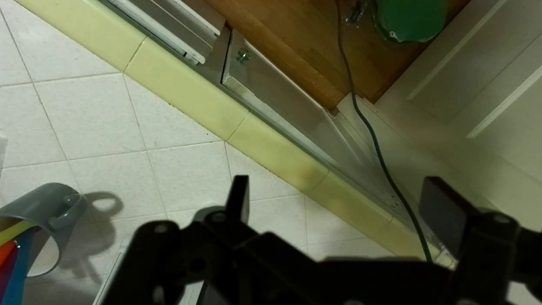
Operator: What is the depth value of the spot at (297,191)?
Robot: 503 mm
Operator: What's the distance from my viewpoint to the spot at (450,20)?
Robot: 1274 mm
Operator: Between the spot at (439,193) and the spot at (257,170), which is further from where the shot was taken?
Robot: the spot at (257,170)
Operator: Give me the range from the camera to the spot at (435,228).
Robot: 146 mm
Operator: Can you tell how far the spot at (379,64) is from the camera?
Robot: 1351 mm
